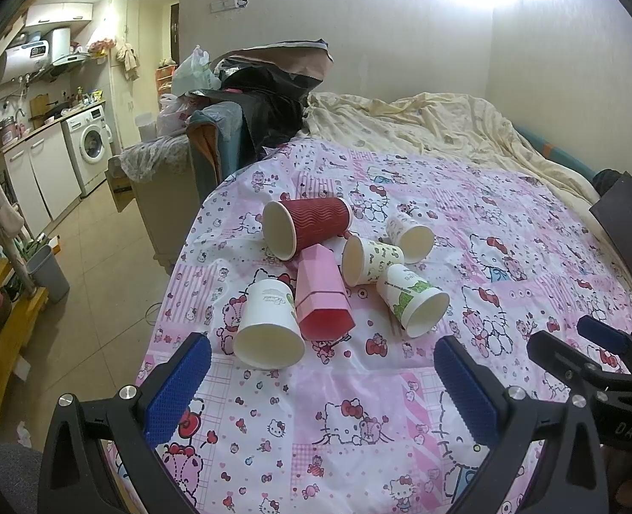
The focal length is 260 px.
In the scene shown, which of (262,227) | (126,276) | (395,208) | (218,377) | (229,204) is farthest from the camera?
(126,276)

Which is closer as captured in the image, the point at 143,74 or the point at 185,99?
the point at 185,99

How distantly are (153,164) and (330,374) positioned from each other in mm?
724

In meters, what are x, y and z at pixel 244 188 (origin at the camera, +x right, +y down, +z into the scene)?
(-0.137, -0.131, 0.481)

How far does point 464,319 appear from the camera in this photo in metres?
0.33

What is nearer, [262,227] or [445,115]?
[262,227]

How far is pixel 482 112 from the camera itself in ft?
3.80

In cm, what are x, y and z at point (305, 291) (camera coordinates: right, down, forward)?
(-1.2, 4.0, 29.9)

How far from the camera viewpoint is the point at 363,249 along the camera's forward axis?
331 mm

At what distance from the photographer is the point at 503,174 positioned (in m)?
0.83

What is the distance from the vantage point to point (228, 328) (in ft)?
0.95

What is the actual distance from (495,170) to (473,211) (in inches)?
21.79

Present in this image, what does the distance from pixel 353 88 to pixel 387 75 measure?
0.775ft

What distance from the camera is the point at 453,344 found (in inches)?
3.76

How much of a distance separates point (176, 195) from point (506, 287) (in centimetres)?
86.9

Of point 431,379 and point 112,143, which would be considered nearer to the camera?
point 431,379

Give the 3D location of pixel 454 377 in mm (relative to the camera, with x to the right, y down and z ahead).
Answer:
(55, 48, 86)

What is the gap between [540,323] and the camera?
31.3cm

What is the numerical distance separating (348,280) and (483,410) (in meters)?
0.30

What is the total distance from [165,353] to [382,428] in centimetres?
27.0

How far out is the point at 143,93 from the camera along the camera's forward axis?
2.15 metres

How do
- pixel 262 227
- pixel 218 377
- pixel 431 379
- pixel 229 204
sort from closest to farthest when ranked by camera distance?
pixel 218 377 < pixel 431 379 < pixel 262 227 < pixel 229 204

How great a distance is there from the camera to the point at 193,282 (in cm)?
36.1
